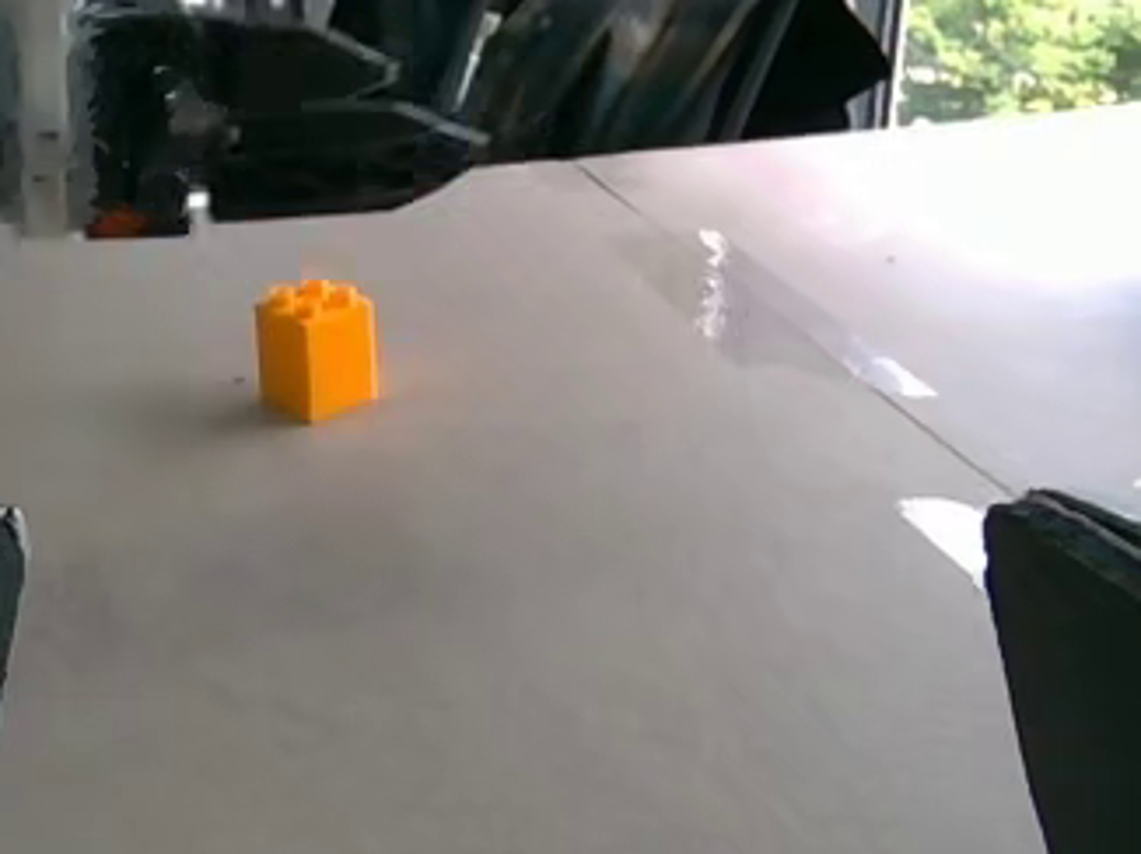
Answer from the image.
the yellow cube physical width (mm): 42
